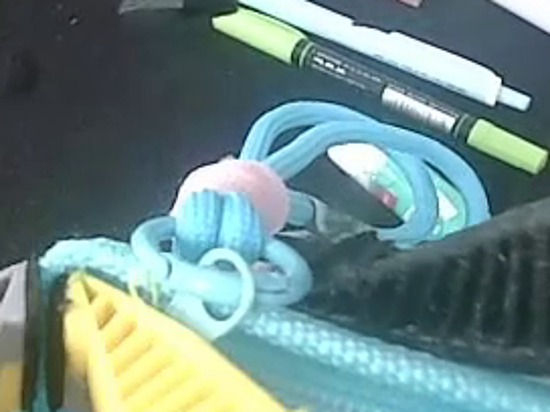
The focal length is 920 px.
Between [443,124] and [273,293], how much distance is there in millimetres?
175

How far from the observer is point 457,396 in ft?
0.399

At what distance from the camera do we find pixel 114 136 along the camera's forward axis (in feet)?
1.081

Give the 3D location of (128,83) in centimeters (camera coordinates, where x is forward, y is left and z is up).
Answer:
(33.4, 5.4, 4.5)

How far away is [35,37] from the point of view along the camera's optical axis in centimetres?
34.8

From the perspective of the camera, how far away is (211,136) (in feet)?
1.057

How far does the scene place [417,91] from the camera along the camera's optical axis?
304 millimetres

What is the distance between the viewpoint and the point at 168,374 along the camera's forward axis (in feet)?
0.344

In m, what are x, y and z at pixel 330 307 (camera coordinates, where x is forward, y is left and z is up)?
(0.134, -0.008, -0.014)

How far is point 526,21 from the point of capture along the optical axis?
1.016 ft

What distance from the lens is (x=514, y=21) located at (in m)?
0.310

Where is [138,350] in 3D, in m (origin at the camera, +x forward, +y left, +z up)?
(0.110, 0.016, -0.017)

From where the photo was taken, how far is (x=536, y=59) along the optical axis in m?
0.305
